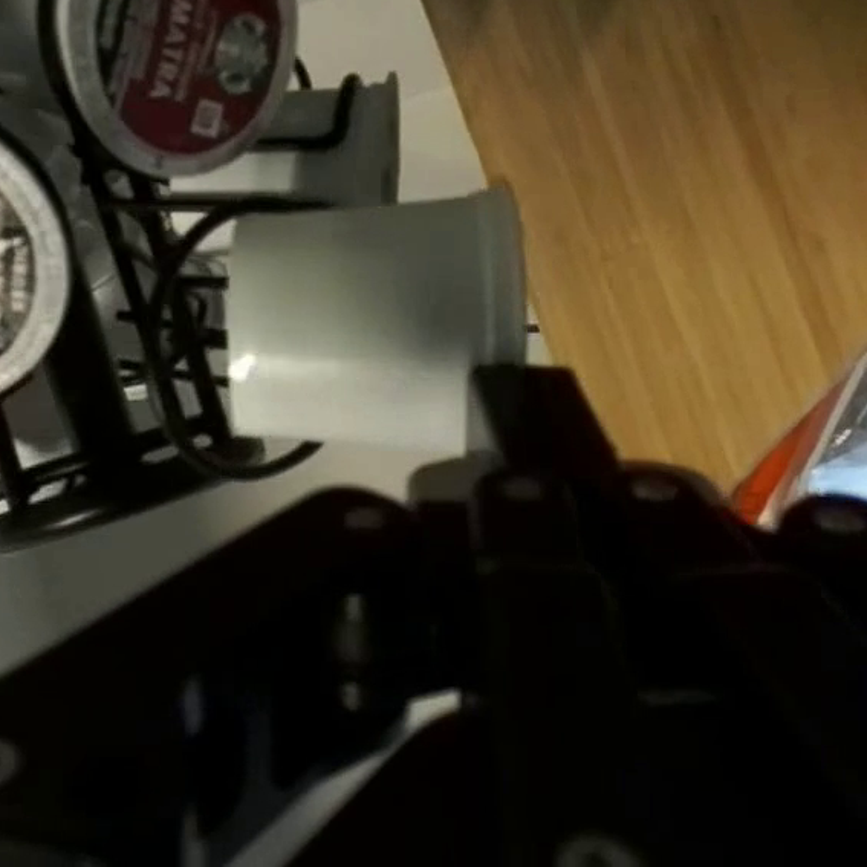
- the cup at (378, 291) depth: 17.7cm
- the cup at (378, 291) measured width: 4.8cm
